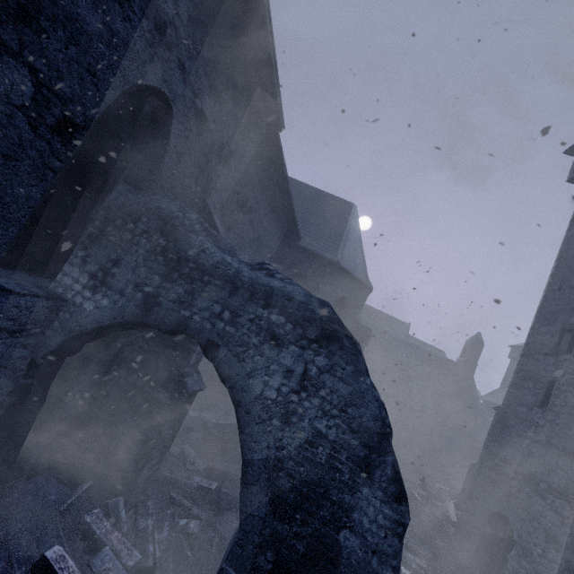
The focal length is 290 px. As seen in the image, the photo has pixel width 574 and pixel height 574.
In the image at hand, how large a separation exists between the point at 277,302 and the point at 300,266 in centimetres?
1111

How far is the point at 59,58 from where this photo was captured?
2357mm

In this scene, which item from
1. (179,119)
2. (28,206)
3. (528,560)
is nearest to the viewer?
(28,206)

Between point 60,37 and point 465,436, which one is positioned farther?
point 465,436

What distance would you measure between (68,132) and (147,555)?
16.6 ft

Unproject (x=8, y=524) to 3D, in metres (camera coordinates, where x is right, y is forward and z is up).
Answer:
(-3.20, 3.30, -2.73)

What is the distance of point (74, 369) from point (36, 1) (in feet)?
12.3

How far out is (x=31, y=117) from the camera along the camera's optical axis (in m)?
2.36

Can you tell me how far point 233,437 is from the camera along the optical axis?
7.13 meters

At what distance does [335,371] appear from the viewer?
2672mm

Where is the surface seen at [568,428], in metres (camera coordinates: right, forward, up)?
(6.79, 6.93, -3.41)

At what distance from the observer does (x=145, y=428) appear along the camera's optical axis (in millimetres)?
4371

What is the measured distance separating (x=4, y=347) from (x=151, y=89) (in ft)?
10.9

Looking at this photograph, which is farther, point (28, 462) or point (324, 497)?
point (28, 462)

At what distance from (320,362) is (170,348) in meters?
2.88

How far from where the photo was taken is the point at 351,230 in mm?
15891

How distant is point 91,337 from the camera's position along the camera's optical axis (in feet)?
11.5

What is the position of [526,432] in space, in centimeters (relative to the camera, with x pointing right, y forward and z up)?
(670, 804, -408)

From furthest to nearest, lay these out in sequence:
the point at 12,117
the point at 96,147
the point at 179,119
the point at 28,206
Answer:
the point at 179,119, the point at 96,147, the point at 28,206, the point at 12,117

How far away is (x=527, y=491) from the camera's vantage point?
282 inches

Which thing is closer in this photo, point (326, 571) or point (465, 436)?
point (326, 571)

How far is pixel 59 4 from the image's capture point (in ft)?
7.27

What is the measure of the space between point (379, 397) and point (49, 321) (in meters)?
3.73
